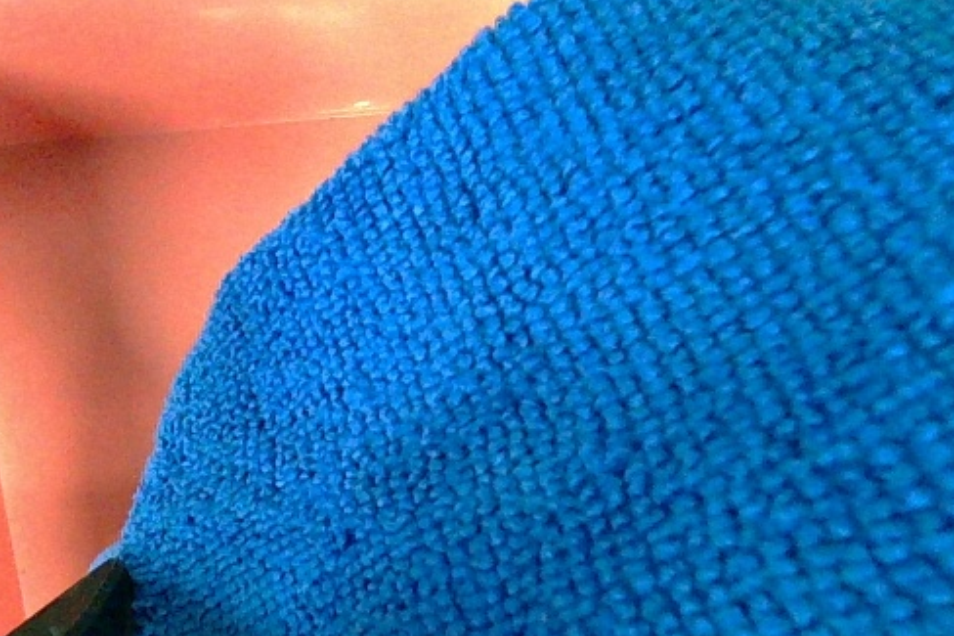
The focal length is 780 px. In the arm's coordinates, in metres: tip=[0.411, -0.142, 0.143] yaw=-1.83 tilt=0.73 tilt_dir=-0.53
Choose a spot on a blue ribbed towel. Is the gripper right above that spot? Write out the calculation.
Blue ribbed towel: at (593, 423)
Going straight down, the gripper lands at: (441, 585)
Gap right in the picture ≈ -0.001 m
Gap up in the picture ≈ 0.015 m
Picture right, in the arm's axes = (cos(yaw), sin(yaw)) = (cos(-1.83), sin(-1.83)) = (-0.256, -0.967)
Picture up, in the arm's axes = (-sin(yaw), cos(yaw)) = (0.967, -0.256)
Move = gap right · picture right + gap up · picture up = -0.001 · (-0.256, -0.967) + 0.015 · (0.967, -0.256) = (0.015, -0.003) m
Target = tip + move = (0.411, -0.142) + (0.015, -0.003) = (0.426, -0.145) m
Distance to move = √(0.015² + (-0.003)²) = 0.015 m
Lined up (within 0.02 m)? 0.015 < 0.02, so yes
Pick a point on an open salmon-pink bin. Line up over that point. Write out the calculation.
Open salmon-pink bin: at (10, 304)
Going straight down, the gripper lands at: (441, 585)
Gap right in the picture ≈ -0.102 m
Gap up in the picture ≈ 0.094 m
Picture right, in the arm's axes = (cos(yaw), sin(yaw)) = (cos(-1.83), sin(-1.83)) = (-0.256, -0.967)
Picture up, in the arm's axes = (-sin(yaw), cos(yaw)) = (0.967, -0.256)
Move = gap right · picture right + gap up · picture up = -0.102 · (-0.256, -0.967) + 0.094 · (0.967, -0.256) = (0.117, 0.075) m
Target = tip + move = (0.411, -0.142) + (0.117, 0.075) = (0.528, -0.067) m
Distance to move = √(0.117² + 0.075²) = 0.139 m
Lined up already (within 0.02 m)? 0.139 ≥ 0.02, so no
